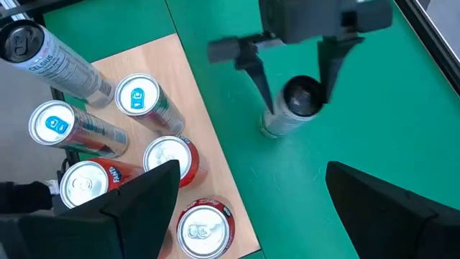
Sweeping the red cola can at (169, 147) away from the silver blue-tab can at (65, 128) means moving it which way in the image, left or right?
Right

I want a half-size crop that includes the silver blue-tab can at (65, 128). Which half do I discard, right or left?
Right

